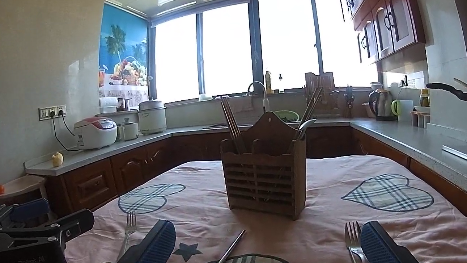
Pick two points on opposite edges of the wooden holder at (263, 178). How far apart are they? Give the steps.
Actual size ≈ 19.5 cm
Opposite edges: (265, 212), (268, 111)
Apparent size = √((268 − 265)² + (212 − 111)²) = 101 px
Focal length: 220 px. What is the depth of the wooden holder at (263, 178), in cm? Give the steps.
Distance from the camera = focal length × actual size / apparent size = 220 × 19.5 / 101 = 42.5 cm
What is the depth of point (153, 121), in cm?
182.4
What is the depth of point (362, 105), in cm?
188.2
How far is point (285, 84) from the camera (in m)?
2.20
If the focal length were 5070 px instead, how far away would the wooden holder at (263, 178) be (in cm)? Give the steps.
Distance from the camera = focal length × actual size / apparent size = 5070 × 19.5 / 101 = 978.9 cm
